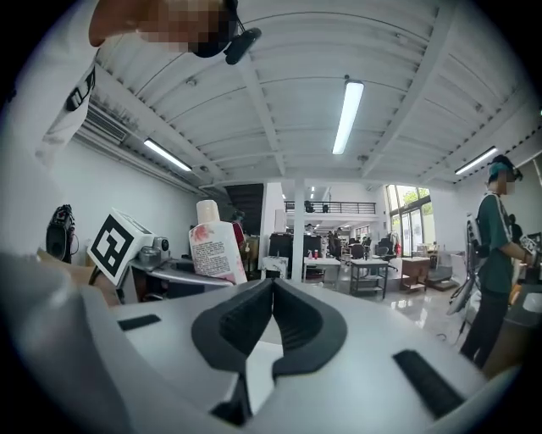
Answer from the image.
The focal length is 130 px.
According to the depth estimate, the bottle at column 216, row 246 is 0.15m from the camera.
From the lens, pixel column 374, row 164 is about 2.10m away.
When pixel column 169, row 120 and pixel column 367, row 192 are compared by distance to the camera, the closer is pixel column 169, row 120.
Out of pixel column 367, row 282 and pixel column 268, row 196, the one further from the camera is pixel column 268, row 196.
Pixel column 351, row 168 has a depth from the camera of 2.77m.
